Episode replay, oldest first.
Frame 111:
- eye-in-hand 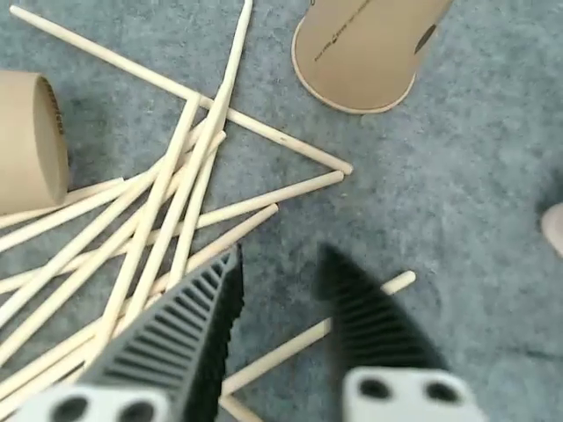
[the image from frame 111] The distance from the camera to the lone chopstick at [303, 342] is 15 centimetres.
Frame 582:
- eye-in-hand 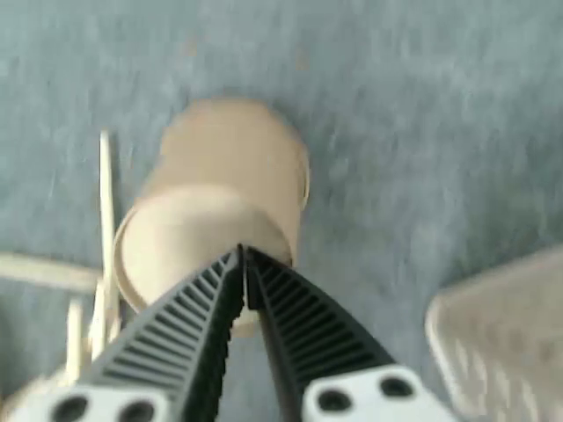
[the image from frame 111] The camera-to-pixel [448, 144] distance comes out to 18 centimetres.
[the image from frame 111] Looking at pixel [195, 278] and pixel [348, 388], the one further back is pixel [195, 278].
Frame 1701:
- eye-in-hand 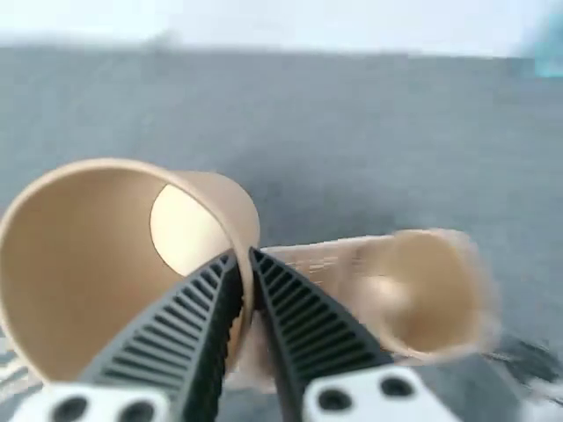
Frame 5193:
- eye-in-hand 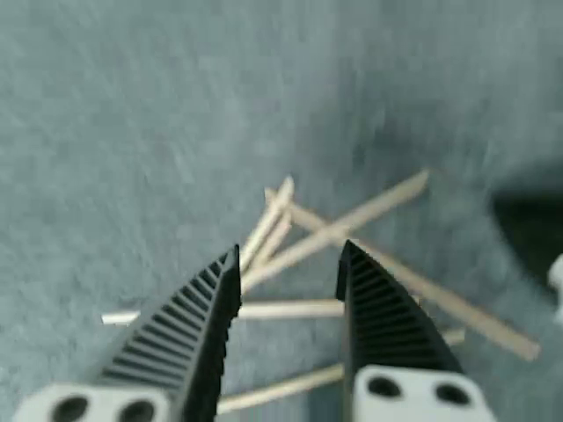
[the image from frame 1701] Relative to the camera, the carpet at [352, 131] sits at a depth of 42 centimetres.
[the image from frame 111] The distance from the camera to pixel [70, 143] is 16 centimetres.
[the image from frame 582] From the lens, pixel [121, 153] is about 18 centimetres away.
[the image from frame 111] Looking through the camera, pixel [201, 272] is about 11 centimetres away.
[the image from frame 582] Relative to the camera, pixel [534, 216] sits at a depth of 18 centimetres.
